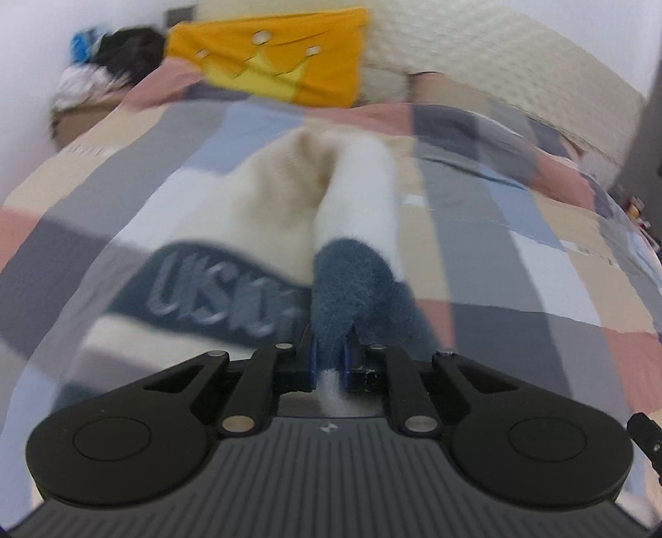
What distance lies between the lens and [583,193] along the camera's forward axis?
0.61 metres

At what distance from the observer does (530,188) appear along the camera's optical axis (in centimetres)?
63.0

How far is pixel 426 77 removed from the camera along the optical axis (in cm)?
78.4

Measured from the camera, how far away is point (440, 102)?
0.74 meters

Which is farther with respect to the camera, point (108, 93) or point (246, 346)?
point (108, 93)

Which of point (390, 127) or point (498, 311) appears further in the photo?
point (390, 127)

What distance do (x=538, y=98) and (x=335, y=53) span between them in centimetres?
68.8

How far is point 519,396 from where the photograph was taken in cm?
6.5

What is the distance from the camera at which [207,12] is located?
732mm

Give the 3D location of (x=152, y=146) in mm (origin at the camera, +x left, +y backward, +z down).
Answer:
(330, -479, -213)

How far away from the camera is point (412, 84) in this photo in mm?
818

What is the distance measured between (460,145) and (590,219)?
413 mm

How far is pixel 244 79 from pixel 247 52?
0.10 meters

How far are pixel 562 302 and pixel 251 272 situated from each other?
0.43 metres

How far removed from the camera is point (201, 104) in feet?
1.92

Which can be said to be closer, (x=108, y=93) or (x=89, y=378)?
(x=89, y=378)

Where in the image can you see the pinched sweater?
(352, 286)

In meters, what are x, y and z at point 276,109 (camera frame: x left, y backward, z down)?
(0.121, -0.621, -0.337)
